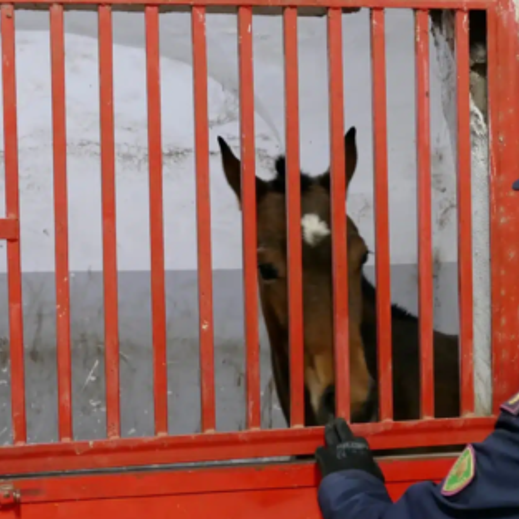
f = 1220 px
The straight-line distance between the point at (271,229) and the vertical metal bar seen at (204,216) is 0.8 metres.
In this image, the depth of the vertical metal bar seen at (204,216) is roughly 2.0 metres.
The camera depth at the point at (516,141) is 2.1 metres.
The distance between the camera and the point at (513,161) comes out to 2.1 metres.
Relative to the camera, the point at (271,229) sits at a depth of 2.8 metres.
